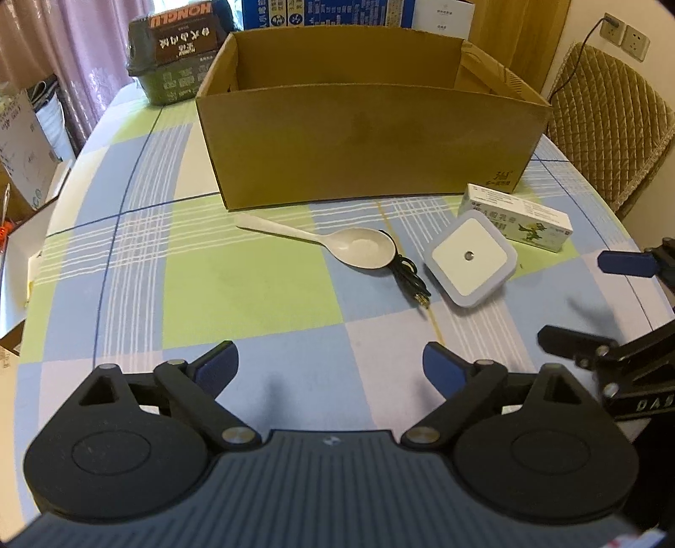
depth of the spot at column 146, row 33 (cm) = 31
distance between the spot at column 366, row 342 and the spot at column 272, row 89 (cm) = 20
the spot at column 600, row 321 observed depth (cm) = 24
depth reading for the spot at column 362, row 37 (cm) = 34
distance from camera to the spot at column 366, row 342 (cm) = 23
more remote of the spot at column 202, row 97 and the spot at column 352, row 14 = spot at column 352, row 14
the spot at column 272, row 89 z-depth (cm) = 20
